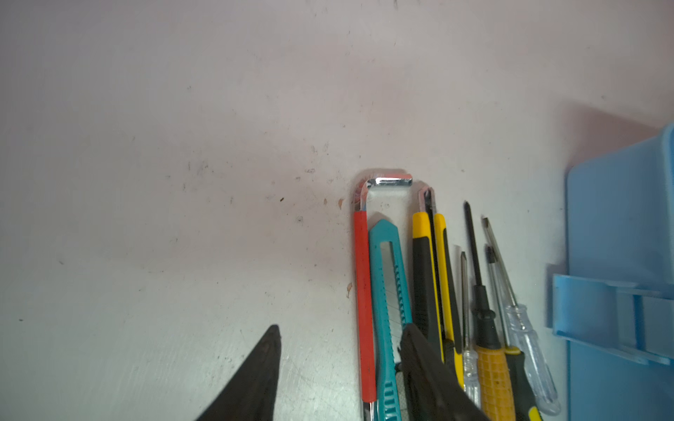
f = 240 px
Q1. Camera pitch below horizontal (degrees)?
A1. 78°

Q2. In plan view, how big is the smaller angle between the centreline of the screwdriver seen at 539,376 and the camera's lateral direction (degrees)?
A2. 77°

